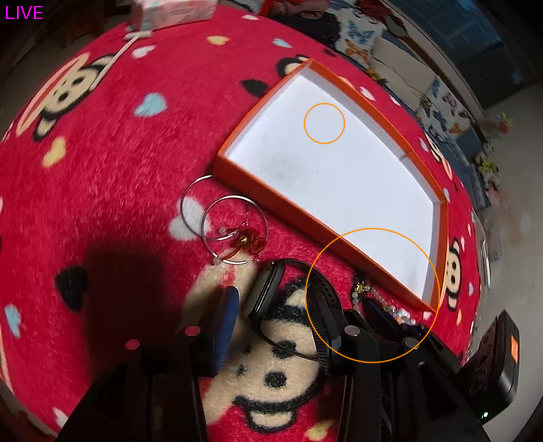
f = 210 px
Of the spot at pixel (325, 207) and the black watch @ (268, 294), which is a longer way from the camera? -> spot at pixel (325, 207)
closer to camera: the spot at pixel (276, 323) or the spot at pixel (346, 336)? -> spot at pixel (346, 336)
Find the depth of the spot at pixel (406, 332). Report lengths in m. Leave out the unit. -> 0.147
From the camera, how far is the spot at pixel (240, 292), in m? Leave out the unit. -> 0.141
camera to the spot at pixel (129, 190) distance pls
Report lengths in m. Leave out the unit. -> 0.123
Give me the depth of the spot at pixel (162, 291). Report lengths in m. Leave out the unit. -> 0.121
